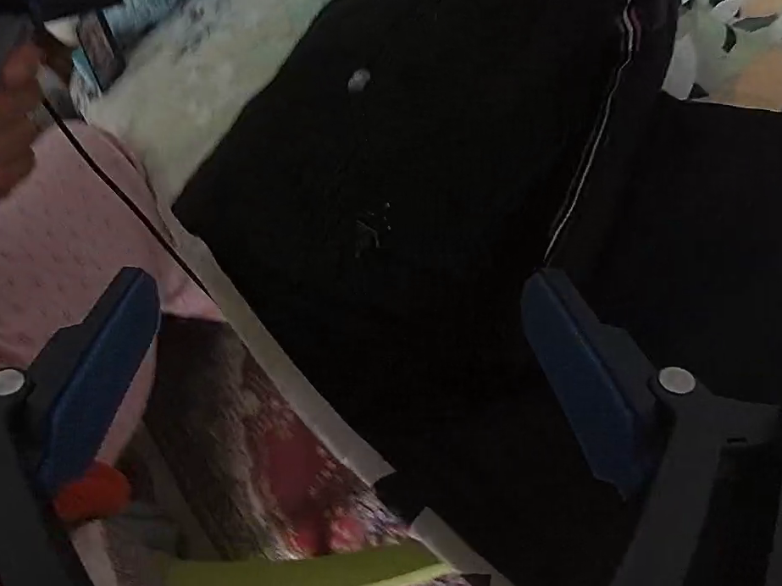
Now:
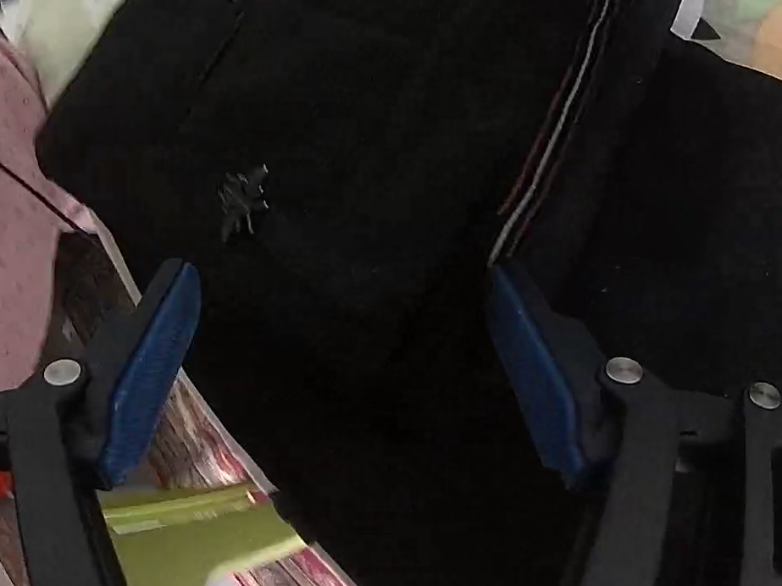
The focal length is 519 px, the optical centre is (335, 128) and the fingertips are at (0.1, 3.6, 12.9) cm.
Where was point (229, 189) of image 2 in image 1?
[344, 237]
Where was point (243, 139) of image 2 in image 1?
[352, 199]
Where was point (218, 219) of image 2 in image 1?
[335, 262]
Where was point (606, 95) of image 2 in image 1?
[616, 141]
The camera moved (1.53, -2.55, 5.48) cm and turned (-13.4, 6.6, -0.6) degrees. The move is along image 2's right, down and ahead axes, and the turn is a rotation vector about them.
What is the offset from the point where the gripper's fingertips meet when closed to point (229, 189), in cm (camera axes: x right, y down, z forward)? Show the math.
In image 1: (344, 237)
Lens distortion: small
Without the rotation = (344, 237) rotated by (13.4, -6.6, 0.6) degrees = (284, 114)
Shift in y = 114 − 189 = -75 px
Pixels from centre = 114 − 128 = -14 px
Depth = (focal length × move down − pixels from centre × move ahead) ÷ shift = (519 × (-2.55) − (-14) × 5.48) ÷ (-75) = (-1323.45 − (-76.72)) ÷ (-75) = -1246.73 ÷ (-75) = 16.6 cm
Right of the camera = (x − centre x) × depth ÷ focal length = (229 − 335) × 16.6 ÷ 519 = -3.4 cm
Down from the camera = (y − centre y) × depth ÷ focal length = (189 − 128) × 16.6 ÷ 519 = 2.0 cm
Offset = (right, down, depth) − fingertips = (-3.4, 2.0, 16.6) − (0.1, 3.6, 12.9) = (-3.5, -1.6, 3.7) cm
If I closed now, would that point be between the fingertips? no
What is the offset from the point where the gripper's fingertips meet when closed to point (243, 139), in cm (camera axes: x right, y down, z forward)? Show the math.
In image 1: (352, 199)
Lens distortion: small
Without the rotation = (352, 199) rotated by (13.4, -6.6, 0.6) degrees = (292, 77)
Shift in y = 77 − 139 = -62 px
Pixels from centre = 77 − 128 = -51 px
Depth = (focal length × move down − pixels from centre × move ahead) ÷ shift = (519 × (-2.55) − (-51) × 5.48) ÷ (-62) = (-1323.45 − (-279.48)) ÷ (-62) = -1043.97 ÷ (-62) = 16.8 cm
Right of the camera = (x − centre x) × depth ÷ focal length = (243 − 335) × 16.8 ÷ 519 = -3.0 cm
Down from the camera = (y − centre y) × depth ÷ focal length = (139 − 128) × 16.8 ÷ 519 = 0.4 cm
Offset = (right, down, depth) − fingertips = (-3.0, 0.4, 16.8) − (0.1, 3.6, 12.9) = (-3.1, -3.2, 3.9) cm
If I closed now, would that point be between the fingertips? no
